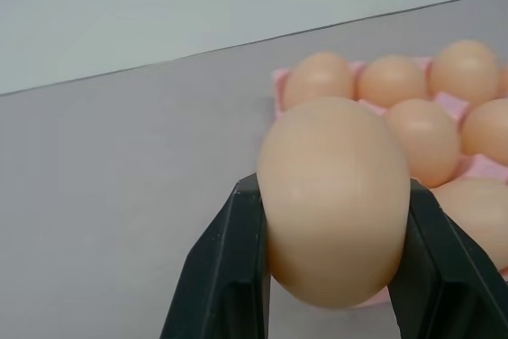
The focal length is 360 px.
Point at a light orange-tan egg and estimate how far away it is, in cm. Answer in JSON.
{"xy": [503, 130], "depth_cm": 16.3}
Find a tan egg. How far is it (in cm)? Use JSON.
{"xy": [331, 170], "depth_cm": 6.9}
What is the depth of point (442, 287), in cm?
6.1
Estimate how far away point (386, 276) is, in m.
0.073
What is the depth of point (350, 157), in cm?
7.1
